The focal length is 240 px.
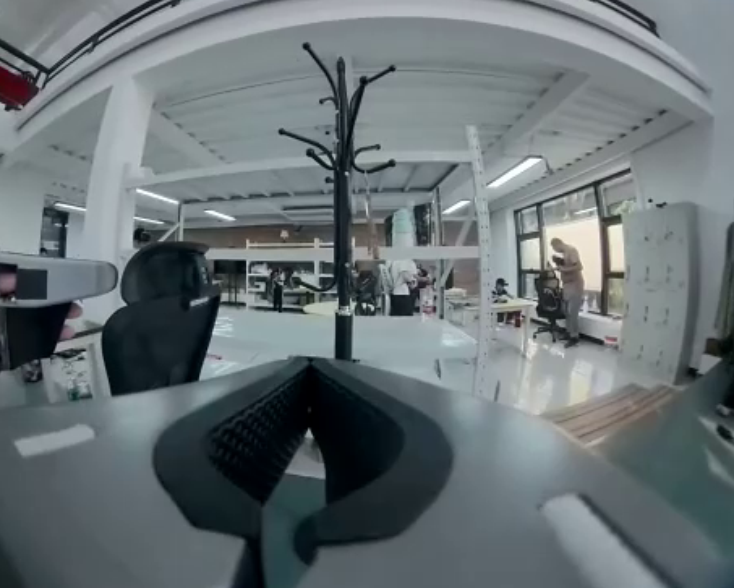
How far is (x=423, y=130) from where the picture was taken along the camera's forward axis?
7.871ft

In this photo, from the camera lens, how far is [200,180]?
101.7 cm

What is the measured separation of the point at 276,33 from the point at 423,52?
1097 millimetres

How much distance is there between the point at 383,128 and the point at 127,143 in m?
2.437

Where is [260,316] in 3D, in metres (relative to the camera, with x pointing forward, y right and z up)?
(1.563, -0.708, -0.172)

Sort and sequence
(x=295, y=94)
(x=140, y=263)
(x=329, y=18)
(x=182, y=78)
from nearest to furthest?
1. (x=140, y=263)
2. (x=329, y=18)
3. (x=182, y=78)
4. (x=295, y=94)

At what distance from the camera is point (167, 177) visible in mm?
928

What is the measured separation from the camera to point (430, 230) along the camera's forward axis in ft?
3.445

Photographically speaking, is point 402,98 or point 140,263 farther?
point 402,98

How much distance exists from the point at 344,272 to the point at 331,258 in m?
0.392

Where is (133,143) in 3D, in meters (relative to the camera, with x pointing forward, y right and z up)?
(0.916, -1.464, 0.901)

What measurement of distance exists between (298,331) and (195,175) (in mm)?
1000

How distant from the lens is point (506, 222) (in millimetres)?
4668

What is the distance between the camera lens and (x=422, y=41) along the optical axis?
0.933 metres

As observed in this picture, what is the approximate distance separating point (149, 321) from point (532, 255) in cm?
576.1

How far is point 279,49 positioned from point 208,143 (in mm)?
2030

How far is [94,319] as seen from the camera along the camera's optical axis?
0.902 metres

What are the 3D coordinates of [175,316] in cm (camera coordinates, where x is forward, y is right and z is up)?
(52.3, -48.4, -8.1)

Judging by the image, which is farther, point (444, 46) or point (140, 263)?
point (444, 46)

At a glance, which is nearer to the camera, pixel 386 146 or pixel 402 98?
pixel 402 98

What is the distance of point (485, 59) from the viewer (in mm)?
1296

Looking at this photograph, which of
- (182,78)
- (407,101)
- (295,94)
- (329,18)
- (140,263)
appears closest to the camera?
(140,263)

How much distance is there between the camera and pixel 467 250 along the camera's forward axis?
101.4 centimetres
